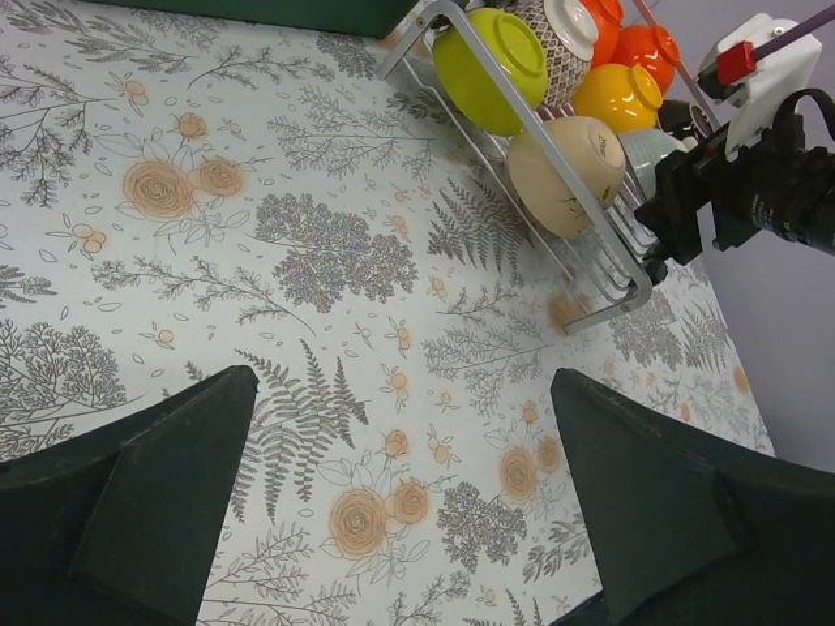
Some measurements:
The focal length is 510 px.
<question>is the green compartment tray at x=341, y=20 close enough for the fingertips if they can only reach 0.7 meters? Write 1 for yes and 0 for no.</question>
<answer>1</answer>
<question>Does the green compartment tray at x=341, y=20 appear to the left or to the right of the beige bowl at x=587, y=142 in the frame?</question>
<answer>Left.</answer>
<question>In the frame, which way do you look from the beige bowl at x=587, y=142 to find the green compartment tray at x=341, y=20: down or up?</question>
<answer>Up.</answer>
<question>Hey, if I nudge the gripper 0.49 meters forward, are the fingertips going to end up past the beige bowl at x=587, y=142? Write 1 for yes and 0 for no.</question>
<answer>1</answer>
